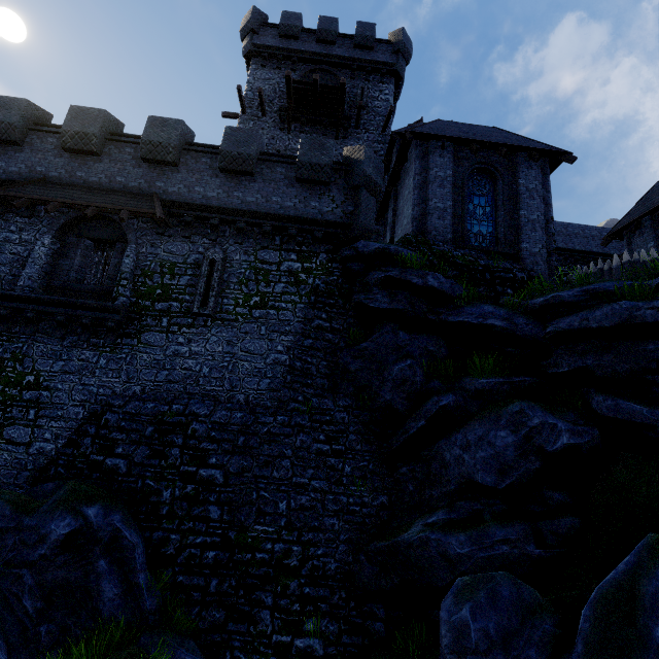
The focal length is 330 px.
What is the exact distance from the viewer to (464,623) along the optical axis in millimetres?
4484

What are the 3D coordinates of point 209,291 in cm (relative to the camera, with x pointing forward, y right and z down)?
(1208, -440, -138)

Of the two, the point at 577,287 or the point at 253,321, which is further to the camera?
the point at 253,321

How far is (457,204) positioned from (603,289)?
262 inches

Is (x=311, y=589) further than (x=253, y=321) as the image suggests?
No

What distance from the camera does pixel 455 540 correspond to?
7.37m

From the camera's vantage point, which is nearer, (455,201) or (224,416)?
(224,416)

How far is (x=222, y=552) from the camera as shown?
9430 millimetres

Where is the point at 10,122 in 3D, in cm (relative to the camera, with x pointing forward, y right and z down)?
(1245, -1204, -784)

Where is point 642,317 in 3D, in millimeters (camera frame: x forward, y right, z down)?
(7434, 7050, -267)

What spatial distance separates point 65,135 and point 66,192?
2.47 metres

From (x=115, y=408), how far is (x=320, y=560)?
26.3 ft

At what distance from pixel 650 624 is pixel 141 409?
12.1 meters

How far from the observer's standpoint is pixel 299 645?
862 cm

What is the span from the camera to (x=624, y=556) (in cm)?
613

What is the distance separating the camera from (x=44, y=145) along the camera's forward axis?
12859 mm

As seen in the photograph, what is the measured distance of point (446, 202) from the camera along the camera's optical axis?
13375 mm

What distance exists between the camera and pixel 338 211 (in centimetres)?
1289

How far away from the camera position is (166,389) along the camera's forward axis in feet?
36.9

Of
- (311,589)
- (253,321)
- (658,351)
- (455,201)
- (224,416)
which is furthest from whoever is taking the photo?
(455,201)

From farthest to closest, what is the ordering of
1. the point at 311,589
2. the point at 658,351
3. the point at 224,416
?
the point at 224,416, the point at 311,589, the point at 658,351

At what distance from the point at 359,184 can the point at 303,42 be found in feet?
54.9

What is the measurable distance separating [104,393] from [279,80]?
21979 mm
